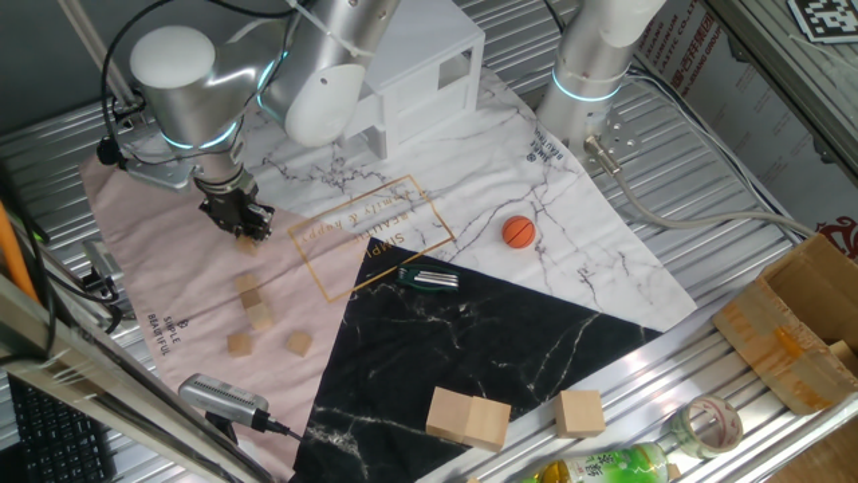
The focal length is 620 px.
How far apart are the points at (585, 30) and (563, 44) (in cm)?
6.9
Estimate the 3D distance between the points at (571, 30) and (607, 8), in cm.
11.4
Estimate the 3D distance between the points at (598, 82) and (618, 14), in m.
0.156
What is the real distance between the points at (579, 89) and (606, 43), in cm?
11.0
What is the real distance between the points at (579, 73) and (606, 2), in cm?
16.1
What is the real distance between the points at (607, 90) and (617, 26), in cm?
15.7
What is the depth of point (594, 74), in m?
1.028
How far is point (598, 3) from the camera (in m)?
0.903
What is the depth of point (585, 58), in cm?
100.8
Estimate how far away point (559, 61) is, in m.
1.064
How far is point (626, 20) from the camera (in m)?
0.921
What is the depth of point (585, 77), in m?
1.039
